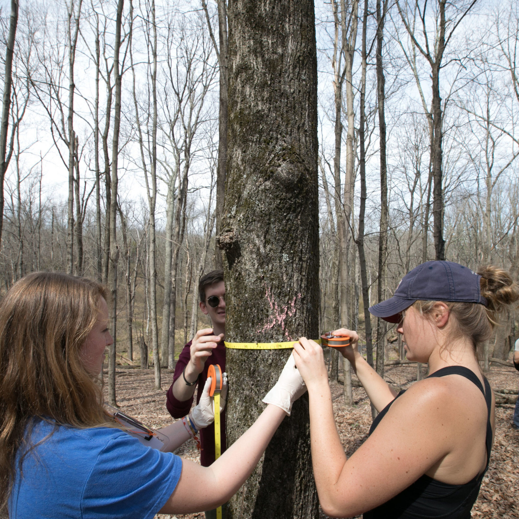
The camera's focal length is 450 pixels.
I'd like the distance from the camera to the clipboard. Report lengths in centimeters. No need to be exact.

124 cm

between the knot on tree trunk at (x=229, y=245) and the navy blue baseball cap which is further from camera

The knot on tree trunk

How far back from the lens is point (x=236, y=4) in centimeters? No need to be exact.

141 cm

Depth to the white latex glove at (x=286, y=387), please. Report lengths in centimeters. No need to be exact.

115 cm

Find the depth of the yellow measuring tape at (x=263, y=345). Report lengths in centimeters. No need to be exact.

127 cm

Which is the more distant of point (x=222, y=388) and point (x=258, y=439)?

Point (x=222, y=388)

